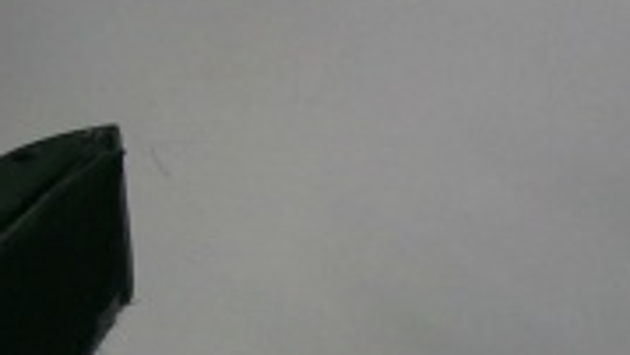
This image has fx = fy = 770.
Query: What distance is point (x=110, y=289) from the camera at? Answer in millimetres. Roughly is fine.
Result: around 91 mm
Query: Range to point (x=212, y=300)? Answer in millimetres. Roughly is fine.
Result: around 228 mm
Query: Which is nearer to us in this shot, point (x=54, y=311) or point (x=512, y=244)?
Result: point (x=54, y=311)
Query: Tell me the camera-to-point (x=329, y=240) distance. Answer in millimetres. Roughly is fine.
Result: around 223 mm
